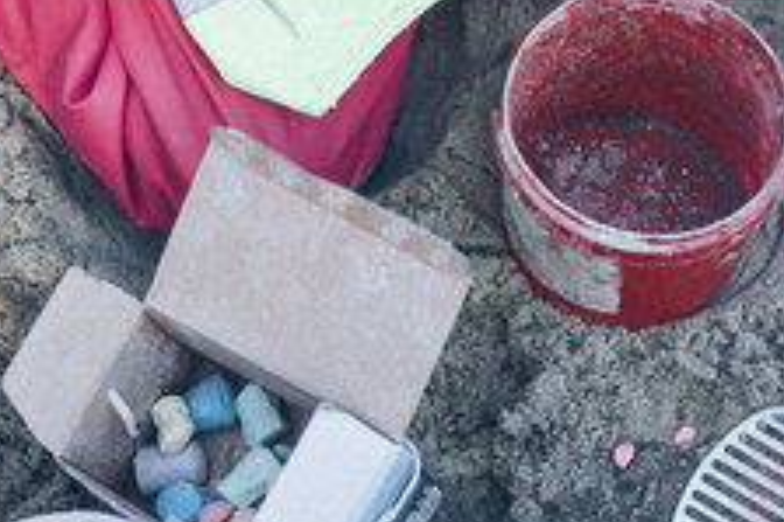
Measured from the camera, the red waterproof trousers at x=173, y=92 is 103.7 centimetres away.
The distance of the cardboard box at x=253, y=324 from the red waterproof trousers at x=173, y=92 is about 15.4 centimetres.
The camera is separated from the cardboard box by 95.9 centimetres.
